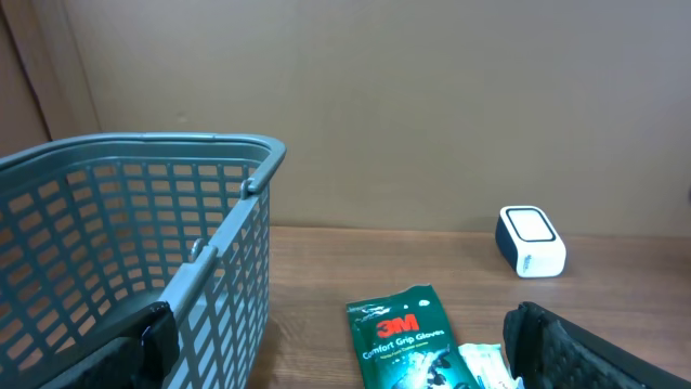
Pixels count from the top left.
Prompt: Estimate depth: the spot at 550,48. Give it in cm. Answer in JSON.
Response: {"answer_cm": 61.0}

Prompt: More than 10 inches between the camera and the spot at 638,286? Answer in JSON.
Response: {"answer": true}

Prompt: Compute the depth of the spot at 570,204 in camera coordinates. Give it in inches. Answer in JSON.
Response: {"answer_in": 28.8}

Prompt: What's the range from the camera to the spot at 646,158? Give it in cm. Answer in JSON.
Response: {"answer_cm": 67.9}

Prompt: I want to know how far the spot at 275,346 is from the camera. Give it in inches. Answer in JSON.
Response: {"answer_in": 19.5}

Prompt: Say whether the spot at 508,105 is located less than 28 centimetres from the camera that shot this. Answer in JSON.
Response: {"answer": false}

